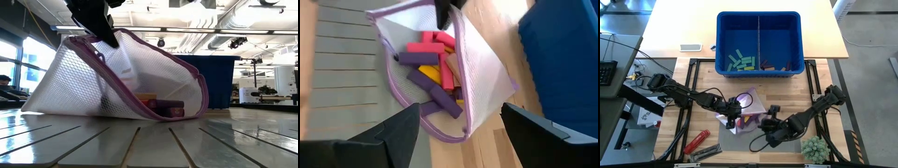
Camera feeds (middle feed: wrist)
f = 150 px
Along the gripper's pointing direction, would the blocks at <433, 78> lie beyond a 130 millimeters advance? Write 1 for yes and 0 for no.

1

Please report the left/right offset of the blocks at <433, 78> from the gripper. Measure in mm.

It's 43 millimeters left.

